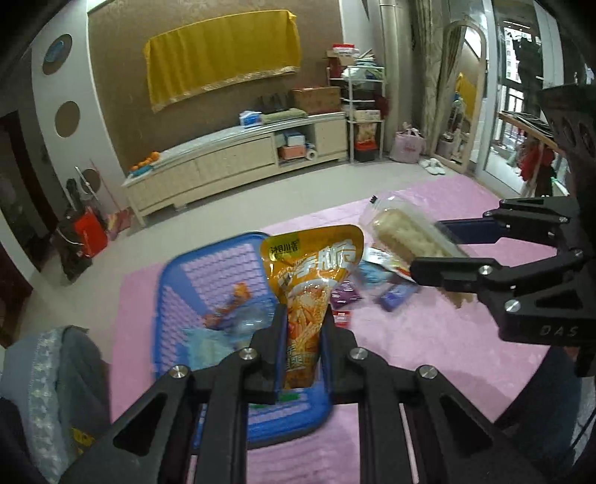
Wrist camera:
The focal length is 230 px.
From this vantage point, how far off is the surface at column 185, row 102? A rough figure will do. Around 1.28 m.
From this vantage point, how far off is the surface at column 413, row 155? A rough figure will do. Around 1.66 m.
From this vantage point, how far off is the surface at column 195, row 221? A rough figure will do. Around 1.37 m.
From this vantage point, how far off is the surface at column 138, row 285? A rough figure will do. Around 0.44 m.
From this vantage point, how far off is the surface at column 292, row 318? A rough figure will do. Around 0.11 m.
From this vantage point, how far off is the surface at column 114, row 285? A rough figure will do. Around 1.04 m.
